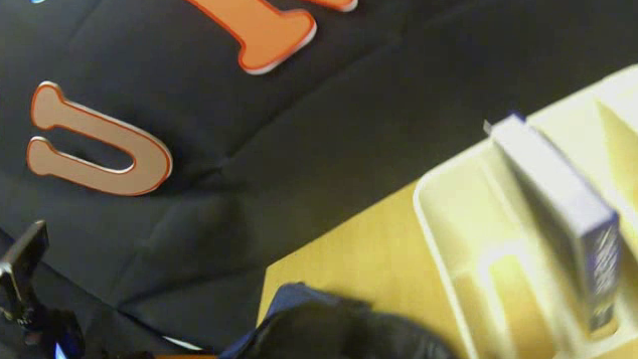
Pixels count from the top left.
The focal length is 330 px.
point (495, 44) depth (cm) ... 40.4
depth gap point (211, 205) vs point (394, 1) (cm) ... 25.3
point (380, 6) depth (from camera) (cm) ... 36.9
